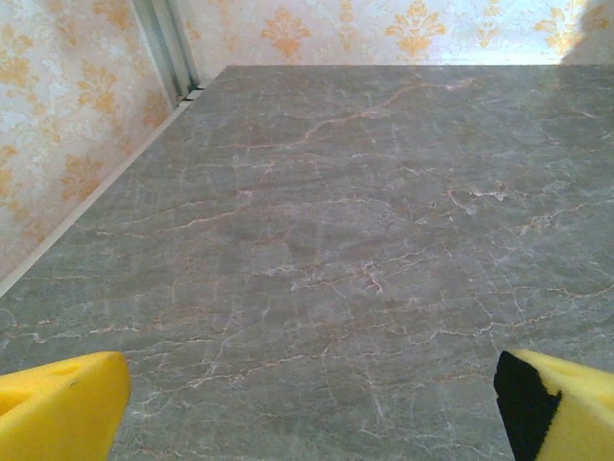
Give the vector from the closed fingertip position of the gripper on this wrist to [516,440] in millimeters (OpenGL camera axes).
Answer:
(47, -13, 9)

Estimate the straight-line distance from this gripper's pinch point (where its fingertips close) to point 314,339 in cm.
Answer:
10.0

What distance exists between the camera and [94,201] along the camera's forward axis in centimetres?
31.8

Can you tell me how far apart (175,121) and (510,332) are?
346mm

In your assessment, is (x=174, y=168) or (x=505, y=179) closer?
(x=505, y=179)

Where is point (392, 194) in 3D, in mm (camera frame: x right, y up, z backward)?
(63, 26, -264)

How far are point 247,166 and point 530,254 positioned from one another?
210mm

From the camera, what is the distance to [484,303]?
195mm

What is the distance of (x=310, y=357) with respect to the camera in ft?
0.606

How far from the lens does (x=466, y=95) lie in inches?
13.84

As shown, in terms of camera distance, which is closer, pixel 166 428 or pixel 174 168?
pixel 166 428

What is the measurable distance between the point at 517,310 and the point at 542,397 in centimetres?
13.0

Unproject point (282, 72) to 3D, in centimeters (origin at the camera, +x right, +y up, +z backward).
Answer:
(-2.3, 18.5, -43.9)

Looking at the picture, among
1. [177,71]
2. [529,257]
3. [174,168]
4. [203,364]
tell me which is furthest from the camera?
[177,71]

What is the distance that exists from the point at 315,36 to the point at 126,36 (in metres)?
0.208

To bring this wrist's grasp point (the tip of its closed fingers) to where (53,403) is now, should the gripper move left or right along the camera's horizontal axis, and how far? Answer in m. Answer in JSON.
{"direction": "left", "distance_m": 0.048}

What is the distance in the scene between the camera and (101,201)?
0.299m

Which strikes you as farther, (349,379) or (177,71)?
(177,71)

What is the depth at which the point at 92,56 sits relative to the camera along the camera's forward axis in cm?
37.2

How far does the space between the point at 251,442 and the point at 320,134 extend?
0.247m

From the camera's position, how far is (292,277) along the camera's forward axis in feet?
0.728

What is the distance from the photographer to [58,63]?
338 mm

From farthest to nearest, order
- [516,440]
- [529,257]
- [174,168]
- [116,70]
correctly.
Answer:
[116,70]
[174,168]
[529,257]
[516,440]

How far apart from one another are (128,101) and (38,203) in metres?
0.155

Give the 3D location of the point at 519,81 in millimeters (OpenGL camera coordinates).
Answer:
(209, 144, -360)

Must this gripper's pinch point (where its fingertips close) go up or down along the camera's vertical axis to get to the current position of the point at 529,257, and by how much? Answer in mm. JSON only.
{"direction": "up", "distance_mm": 20}

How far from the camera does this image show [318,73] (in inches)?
16.74
